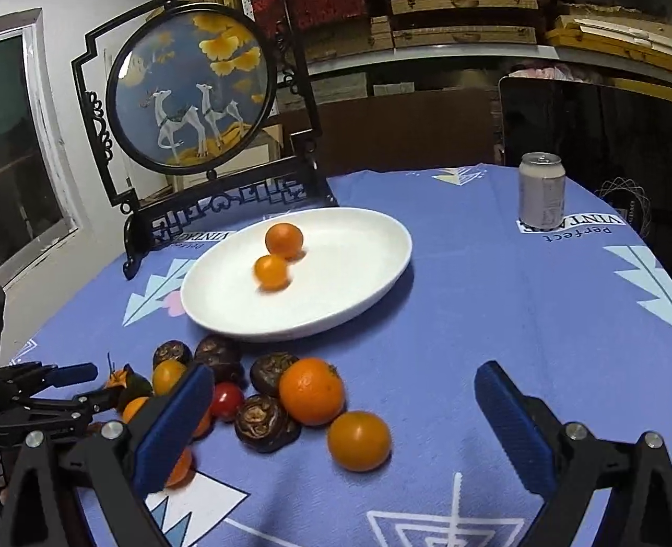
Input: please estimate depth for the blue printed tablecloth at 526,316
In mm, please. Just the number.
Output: 238
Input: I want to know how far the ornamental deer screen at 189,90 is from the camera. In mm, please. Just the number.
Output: 427
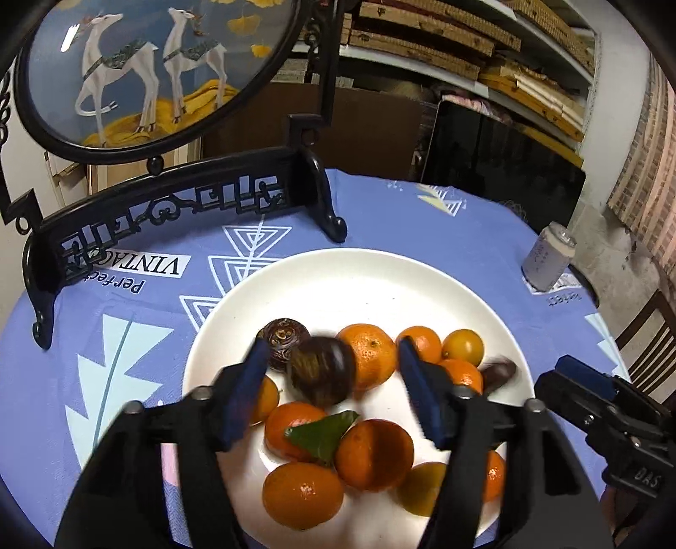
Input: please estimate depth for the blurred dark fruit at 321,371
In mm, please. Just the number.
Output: 131
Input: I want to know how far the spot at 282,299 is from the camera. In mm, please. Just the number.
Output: 209
